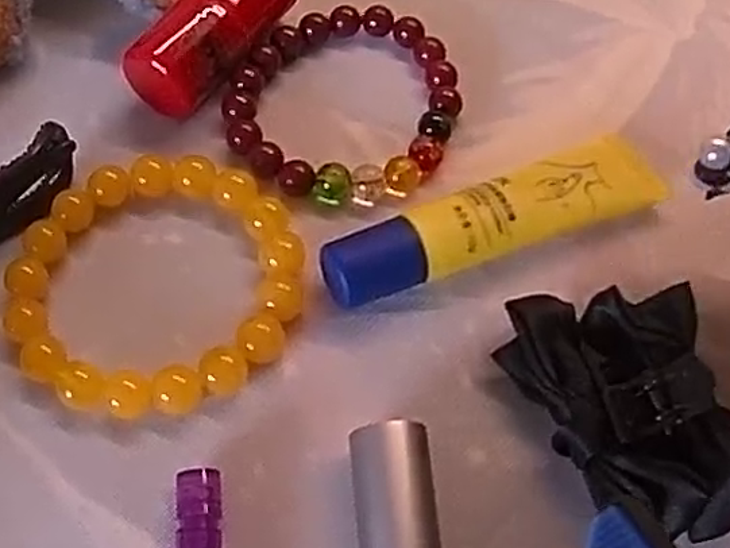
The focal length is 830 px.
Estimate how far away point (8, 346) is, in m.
0.206
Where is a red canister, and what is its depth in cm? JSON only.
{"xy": [209, 29], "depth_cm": 22.3}
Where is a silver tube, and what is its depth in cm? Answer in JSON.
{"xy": [390, 455], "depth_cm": 17.1}
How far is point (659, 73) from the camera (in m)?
0.238
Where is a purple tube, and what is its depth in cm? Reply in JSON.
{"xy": [194, 485], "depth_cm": 17.8}
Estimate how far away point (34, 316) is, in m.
0.201
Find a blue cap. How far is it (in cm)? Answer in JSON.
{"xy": [367, 266], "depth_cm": 19.4}
